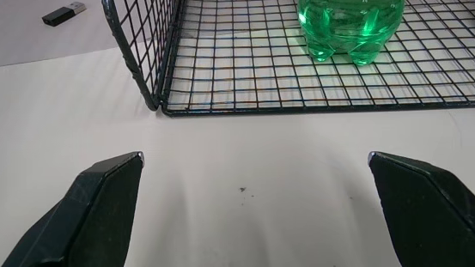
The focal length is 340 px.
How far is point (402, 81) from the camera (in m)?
0.204
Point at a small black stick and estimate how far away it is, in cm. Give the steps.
Position in the image: (63, 14)
Opposite edges: (44, 23), (83, 4)
Apparent span = sqrt((83 - 44)**2 + (23 - 4)**2) = 43 px
Real span ~ 3.7 cm
Depth = focal length * real span / apparent span = 340 * 3.7 / 43 = 29.3 cm
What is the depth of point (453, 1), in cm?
26.1
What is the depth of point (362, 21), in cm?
18.5
